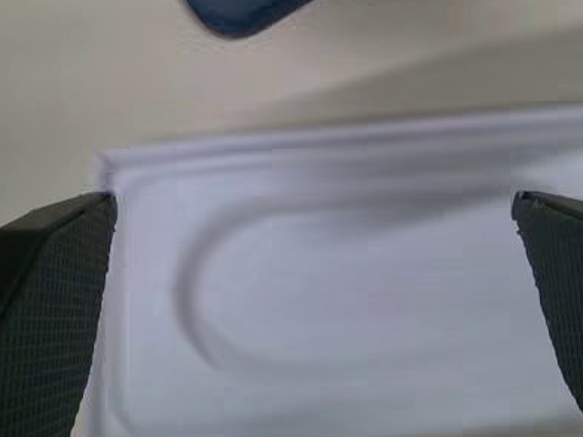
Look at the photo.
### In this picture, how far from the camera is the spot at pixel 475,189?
The spot at pixel 475,189 sits about 0.189 m away.

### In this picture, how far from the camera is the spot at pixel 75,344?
The spot at pixel 75,344 sits about 0.081 m away.

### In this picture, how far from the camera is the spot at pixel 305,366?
The spot at pixel 305,366 sits about 0.164 m away.

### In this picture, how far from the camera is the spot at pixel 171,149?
The spot at pixel 171,149 sits about 0.197 m away.

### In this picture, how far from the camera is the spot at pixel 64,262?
The spot at pixel 64,262 sits about 0.078 m away.

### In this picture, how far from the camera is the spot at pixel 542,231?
The spot at pixel 542,231 sits about 0.096 m away.

